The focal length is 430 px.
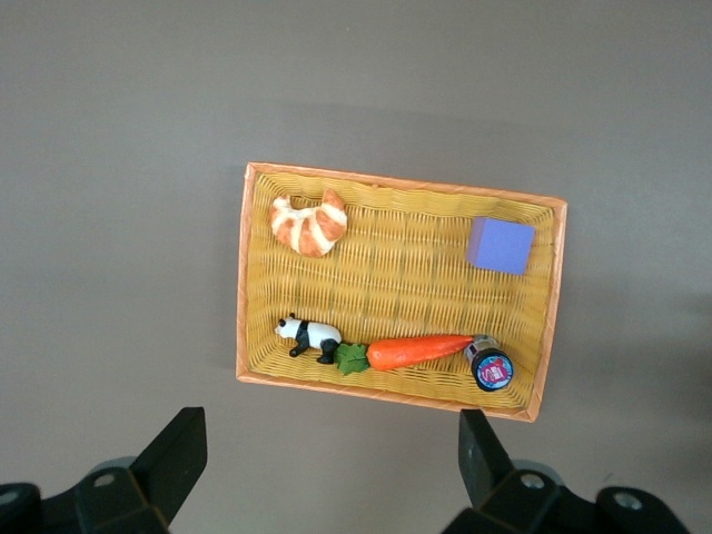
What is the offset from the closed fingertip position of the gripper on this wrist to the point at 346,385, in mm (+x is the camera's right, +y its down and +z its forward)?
(-7, 86, 397)

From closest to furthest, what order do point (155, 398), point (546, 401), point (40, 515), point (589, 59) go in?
point (40, 515)
point (589, 59)
point (546, 401)
point (155, 398)

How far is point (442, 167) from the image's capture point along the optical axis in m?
0.581

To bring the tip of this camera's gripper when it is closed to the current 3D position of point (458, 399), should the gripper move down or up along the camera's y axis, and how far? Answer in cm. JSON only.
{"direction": "down", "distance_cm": 10.3}

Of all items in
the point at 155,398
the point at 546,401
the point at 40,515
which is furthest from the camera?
the point at 155,398

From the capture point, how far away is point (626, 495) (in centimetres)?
9.6

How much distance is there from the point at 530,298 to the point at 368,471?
0.344m

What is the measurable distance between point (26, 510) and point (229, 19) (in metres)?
0.629

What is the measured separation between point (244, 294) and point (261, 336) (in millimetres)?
73

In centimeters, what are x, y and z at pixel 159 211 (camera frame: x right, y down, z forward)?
(-28.6, -8.6, 61.4)

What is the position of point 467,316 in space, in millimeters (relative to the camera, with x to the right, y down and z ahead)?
(149, 62, 595)

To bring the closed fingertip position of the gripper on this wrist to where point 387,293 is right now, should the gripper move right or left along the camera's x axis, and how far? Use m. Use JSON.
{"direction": "right", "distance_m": 0.049}

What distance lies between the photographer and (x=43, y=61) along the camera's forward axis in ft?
1.963

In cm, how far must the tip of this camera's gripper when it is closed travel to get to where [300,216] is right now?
42.4

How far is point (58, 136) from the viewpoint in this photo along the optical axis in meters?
0.610

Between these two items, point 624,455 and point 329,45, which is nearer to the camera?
point 329,45

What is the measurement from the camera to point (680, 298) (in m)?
0.579

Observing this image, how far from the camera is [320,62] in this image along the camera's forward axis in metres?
0.575

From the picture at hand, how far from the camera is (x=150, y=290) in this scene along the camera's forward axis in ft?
2.062

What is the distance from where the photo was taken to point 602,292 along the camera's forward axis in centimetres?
58.6

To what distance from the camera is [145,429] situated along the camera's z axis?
656 mm

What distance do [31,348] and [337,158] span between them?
0.547 meters

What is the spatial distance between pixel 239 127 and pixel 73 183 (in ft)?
0.847

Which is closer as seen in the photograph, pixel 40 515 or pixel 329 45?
pixel 40 515

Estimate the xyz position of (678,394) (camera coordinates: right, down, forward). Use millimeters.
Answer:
(444, 171, 595)

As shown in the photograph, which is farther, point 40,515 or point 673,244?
point 673,244

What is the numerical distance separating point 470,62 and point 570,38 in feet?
0.425
